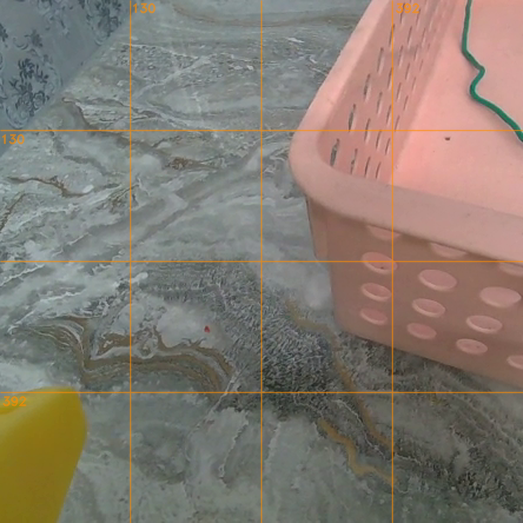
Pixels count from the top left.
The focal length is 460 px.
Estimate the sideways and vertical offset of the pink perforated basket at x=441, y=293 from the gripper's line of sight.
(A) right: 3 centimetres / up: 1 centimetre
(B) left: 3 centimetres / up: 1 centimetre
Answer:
(A)
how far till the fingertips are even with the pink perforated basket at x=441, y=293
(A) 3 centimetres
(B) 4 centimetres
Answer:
(A)
